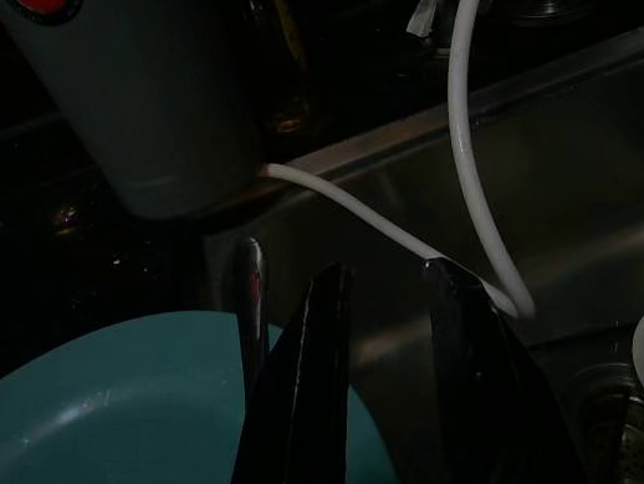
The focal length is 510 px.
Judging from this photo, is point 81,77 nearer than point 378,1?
Yes

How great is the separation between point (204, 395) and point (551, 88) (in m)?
0.33

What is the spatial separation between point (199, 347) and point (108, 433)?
47 mm

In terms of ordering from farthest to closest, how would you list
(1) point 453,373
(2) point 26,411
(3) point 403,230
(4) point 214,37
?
(3) point 403,230 > (4) point 214,37 > (2) point 26,411 > (1) point 453,373

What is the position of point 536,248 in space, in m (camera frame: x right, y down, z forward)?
(0.191, 0.006, 0.439)

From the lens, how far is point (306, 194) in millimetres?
358

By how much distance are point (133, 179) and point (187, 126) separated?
4.7cm

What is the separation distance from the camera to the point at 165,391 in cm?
20.7

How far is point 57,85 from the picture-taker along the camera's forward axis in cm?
26.8

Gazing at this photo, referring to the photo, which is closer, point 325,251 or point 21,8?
point 21,8

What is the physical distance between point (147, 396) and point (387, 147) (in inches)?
9.21

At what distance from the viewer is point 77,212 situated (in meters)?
0.36

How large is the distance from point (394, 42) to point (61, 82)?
0.27 m

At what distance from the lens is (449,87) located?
25.7 centimetres

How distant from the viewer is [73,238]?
338 mm

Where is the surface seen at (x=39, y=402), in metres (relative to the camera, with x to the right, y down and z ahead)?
(-0.114, 0.064, 0.213)

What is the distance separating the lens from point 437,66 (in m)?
0.39

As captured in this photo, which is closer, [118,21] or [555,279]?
[118,21]

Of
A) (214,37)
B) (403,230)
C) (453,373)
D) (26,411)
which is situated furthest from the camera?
(403,230)

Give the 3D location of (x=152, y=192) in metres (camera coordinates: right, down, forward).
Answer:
(-0.101, -0.030, 0.307)

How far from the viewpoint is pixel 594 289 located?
43.2 centimetres

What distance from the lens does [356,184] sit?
1.203 feet

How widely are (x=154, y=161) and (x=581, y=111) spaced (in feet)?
1.04
